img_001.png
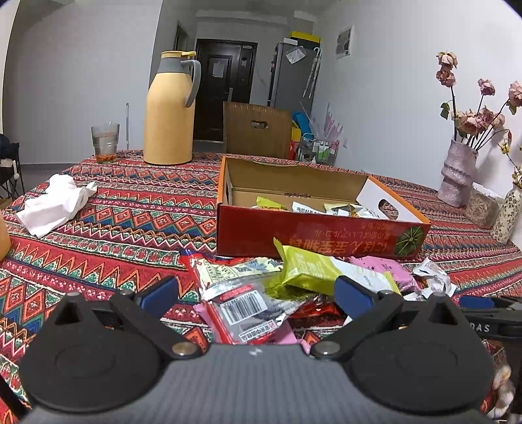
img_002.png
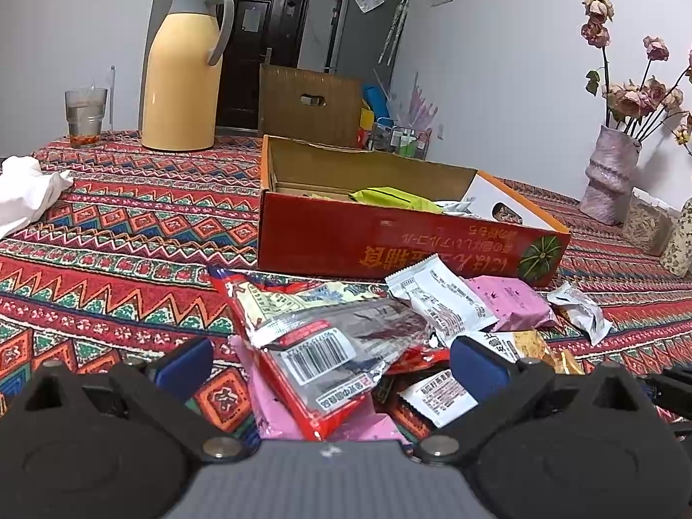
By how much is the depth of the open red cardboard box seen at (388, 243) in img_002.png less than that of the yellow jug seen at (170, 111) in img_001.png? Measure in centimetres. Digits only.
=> 23.5
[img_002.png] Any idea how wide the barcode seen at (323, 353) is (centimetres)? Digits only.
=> 1.8
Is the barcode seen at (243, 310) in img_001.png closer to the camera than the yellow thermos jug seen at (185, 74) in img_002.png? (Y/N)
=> Y
